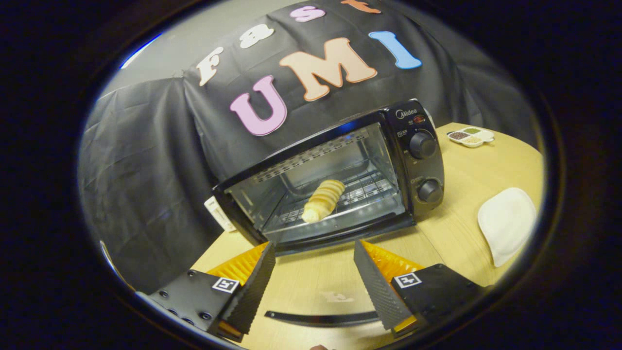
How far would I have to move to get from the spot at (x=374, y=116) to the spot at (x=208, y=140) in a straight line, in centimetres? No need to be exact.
The distance is about 98 cm.
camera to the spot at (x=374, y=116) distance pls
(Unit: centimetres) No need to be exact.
Roughly 17 cm from the viewpoint.
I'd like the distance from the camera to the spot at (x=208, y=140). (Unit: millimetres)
The spot at (x=208, y=140) sits about 794 mm away.
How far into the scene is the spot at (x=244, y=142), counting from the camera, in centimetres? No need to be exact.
76 cm or so.
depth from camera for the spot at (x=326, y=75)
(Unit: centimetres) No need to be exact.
About 52 cm from the camera.
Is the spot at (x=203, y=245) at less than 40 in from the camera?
yes
